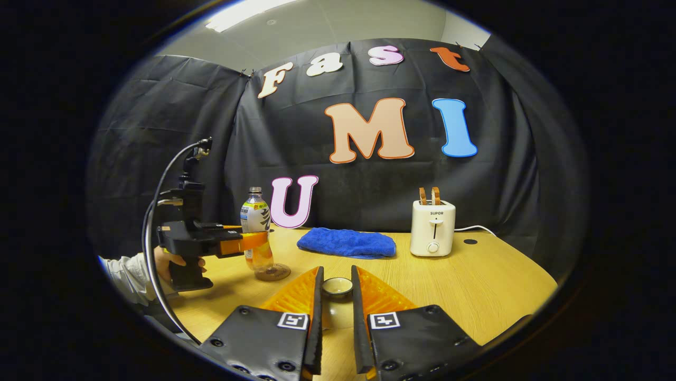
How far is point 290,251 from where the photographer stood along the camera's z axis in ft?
1.735

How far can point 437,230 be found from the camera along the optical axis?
1.288ft

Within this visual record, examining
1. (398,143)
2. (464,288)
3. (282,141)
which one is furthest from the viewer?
(282,141)

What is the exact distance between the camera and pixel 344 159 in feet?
2.459

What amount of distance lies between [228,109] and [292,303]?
4.821 feet

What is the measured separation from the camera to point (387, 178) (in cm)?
69.3

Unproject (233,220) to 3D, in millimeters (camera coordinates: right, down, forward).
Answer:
(-756, 208, 1023)

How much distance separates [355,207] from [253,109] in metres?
1.057

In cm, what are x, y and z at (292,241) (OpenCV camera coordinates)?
(-19.1, 21.3, 64.4)

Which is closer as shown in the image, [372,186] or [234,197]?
[372,186]

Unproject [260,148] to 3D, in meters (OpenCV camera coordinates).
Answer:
(-0.491, -0.324, 0.932)

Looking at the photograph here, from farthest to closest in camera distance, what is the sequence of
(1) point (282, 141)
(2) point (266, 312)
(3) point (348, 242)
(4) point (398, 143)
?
(1) point (282, 141)
(4) point (398, 143)
(3) point (348, 242)
(2) point (266, 312)

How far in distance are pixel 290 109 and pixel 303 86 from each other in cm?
19.8

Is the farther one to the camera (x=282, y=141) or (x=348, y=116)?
(x=282, y=141)

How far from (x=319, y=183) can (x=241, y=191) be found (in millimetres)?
586

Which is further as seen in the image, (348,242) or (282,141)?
(282,141)

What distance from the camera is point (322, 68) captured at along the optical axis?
30.78 inches

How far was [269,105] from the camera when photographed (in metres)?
0.915

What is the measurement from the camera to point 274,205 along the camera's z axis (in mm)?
886

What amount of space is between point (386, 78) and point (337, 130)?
1.391 ft

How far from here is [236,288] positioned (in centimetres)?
26.8

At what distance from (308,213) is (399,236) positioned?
1.474ft

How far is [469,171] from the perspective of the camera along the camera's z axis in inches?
21.02
